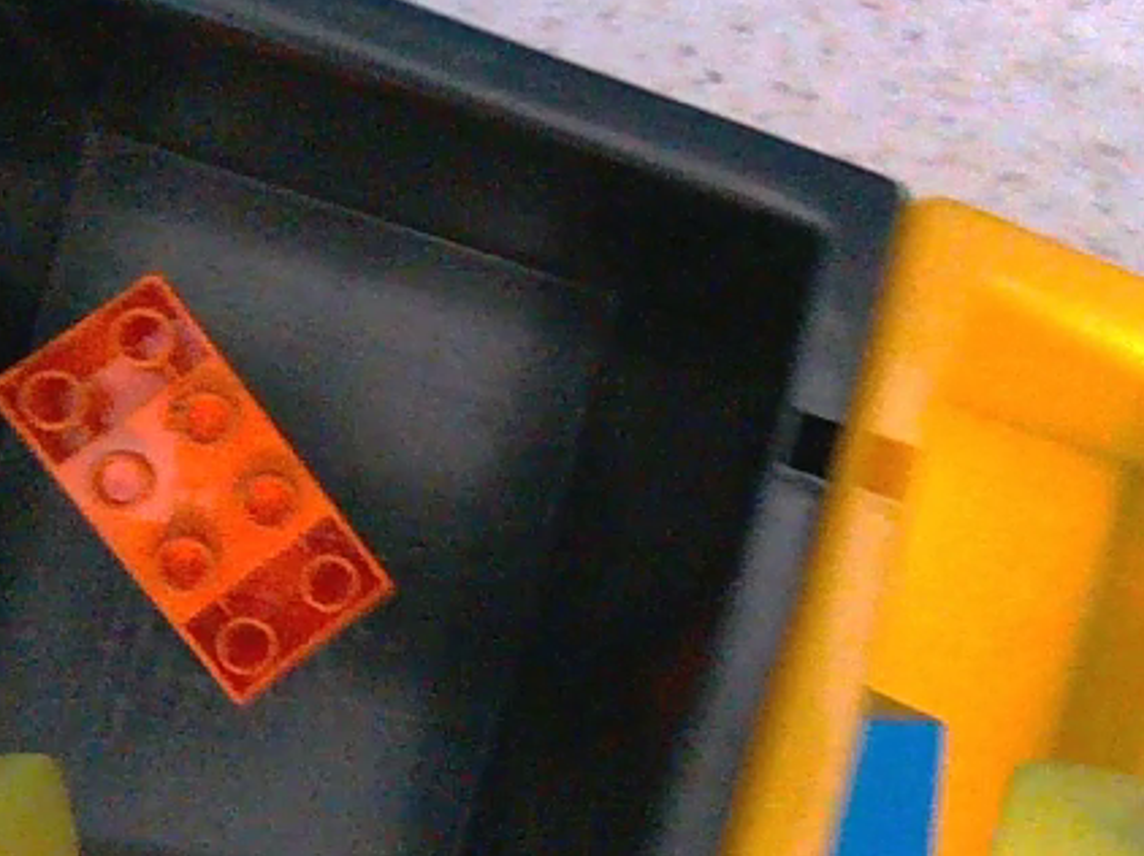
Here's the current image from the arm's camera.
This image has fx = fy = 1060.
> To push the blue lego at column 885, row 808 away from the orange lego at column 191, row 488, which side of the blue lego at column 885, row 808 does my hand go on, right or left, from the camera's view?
left
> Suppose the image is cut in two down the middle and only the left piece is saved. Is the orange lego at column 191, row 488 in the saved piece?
yes
